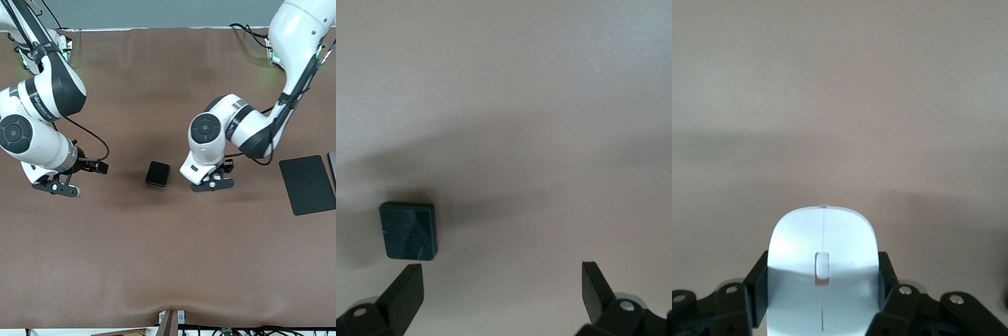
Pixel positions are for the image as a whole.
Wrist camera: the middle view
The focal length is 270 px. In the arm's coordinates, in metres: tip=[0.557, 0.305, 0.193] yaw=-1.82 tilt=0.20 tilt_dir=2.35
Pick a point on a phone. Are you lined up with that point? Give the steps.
Phone: pixel (408, 231)
Spot straight below the gripper: (526, 171)
Error right in the image: about -0.162 m
Error up in the image: about -0.084 m
Image right, in the arm's axes = (cos(yaw), sin(yaw)) = (cos(-1.82), sin(-1.82)) = (-0.247, -0.969)
Image up, in the arm's axes = (-sin(yaw), cos(yaw)) = (0.969, -0.247)
Move = error right * image right + error up * image up = -0.162 * (-0.247, -0.969) + (-0.084) * (0.969, -0.247) = (-0.041, 0.178) m
New position = tip + move = (0.557, 0.305) + (-0.041, 0.178) = (0.516, 0.483) m
Length of the move = sqrt((-0.041)^2 + 0.178^2) = 0.183 m
Lined up (within 0.02 m)? 0.183 >= 0.02, so no
